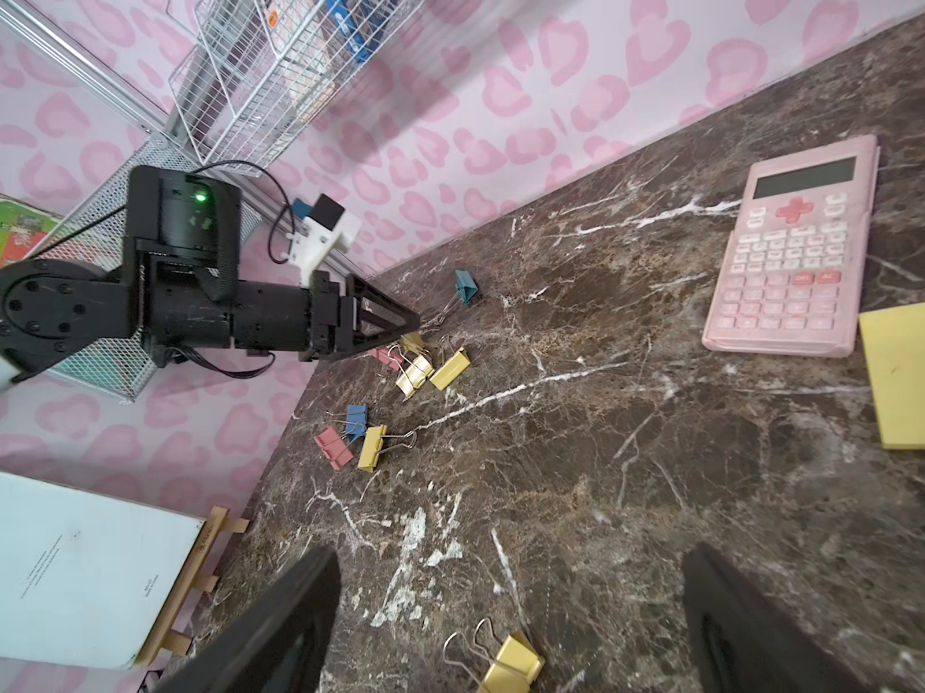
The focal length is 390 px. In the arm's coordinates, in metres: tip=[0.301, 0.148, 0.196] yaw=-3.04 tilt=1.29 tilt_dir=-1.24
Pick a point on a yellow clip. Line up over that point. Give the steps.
Yellow clip: pixel (456, 364)
Spot straight below the gripper: (722, 660)
Gap right in the image ≈ -0.199 m
Gap up in the image ≈ 0.274 m
Image right, in the arm's axes = (cos(yaw), sin(yaw)) = (cos(-3.04), sin(-3.04)) = (-0.995, -0.101)
Image up, in the arm's axes = (-sin(yaw), cos(yaw)) = (0.101, -0.995)
Move = gap right · image right + gap up · image up = -0.199 · (-0.995, -0.101) + 0.274 · (0.101, -0.995) = (0.226, -0.253) m
Goal = tip + move = (0.301, 0.148) + (0.226, -0.253) = (0.527, -0.105) m
Distance to move = √(0.226² + (-0.253)²) = 0.339 m
Lined up already (within 0.02 m)? 0.339 ≥ 0.02, so no
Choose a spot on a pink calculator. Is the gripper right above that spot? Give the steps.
Pink calculator: pixel (791, 272)
Spot straight below the gripper: (722, 660)
Gap right in the image ≈ 0.117 m
Gap up in the image ≈ 0.185 m
Image right, in the arm's axes = (cos(yaw), sin(yaw)) = (cos(-3.04), sin(-3.04)) = (-0.995, -0.101)
Image up, in the arm's axes = (-sin(yaw), cos(yaw)) = (0.101, -0.995)
Move = gap right · image right + gap up · image up = 0.117 · (-0.995, -0.101) + 0.185 · (0.101, -0.995) = (-0.098, -0.196) m
Goal = tip + move = (0.301, 0.148) + (-0.098, -0.196) = (0.203, -0.048) m
Distance to move = √((-0.098)² + (-0.196)²) = 0.219 m
Lined up (within 0.02 m)? 0.219 ≥ 0.02, so no
